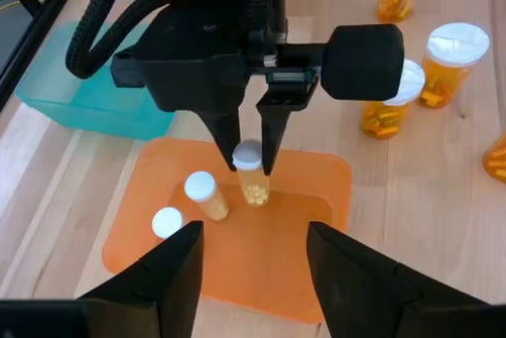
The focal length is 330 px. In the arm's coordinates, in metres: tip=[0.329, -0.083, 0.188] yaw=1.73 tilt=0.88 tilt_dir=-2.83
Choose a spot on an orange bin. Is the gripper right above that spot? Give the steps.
Orange bin: at (323, 187)
Going straight down, the gripper lands at: (279, 319)
Gap right in the picture ≈ 0.050 m
Gap up in the picture ≈ 0.112 m
Picture right, in the arm's axes = (cos(yaw), sin(yaw)) = (cos(1.73), sin(1.73)) = (-0.159, 0.987)
Picture up, in the arm's axes = (-sin(yaw), cos(yaw)) = (-0.987, -0.159)
Move = gap right * picture right + gap up * picture up = 0.050 * (-0.159, 0.987) + 0.112 * (-0.987, -0.159) = (-0.118, 0.032) m
Goal = tip + move = (0.329, -0.083) + (-0.118, 0.032) = (0.211, -0.051) m
Length of the move = sqrt((-0.118)^2 + 0.032^2) = 0.122 m
Lined up (within 0.02 m)? 0.122 >= 0.02, so no
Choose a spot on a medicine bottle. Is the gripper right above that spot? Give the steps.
Medicine bottle: at (252, 182)
Going straight down, the gripper lands at: (279, 319)
Gap right in the picture ≈ -0.012 m
Gap up in the picture ≈ 0.100 m
Picture right, in the arm's axes = (cos(yaw), sin(yaw)) = (cos(1.73), sin(1.73)) = (-0.159, 0.987)
Picture up, in the arm's axes = (-sin(yaw), cos(yaw)) = (-0.987, -0.159)
Move = gap right * picture right + gap up * picture up = -0.012 * (-0.159, 0.987) + 0.100 * (-0.987, -0.159) = (-0.097, -0.028) m
Goal = tip + move = (0.329, -0.083) + (-0.097, -0.028) = (0.232, -0.111) m
Length of the move = sqrt((-0.097)^2 + (-0.028)^2) = 0.101 m
Lined up (within 0.02 m)? 0.101 >= 0.02, so no
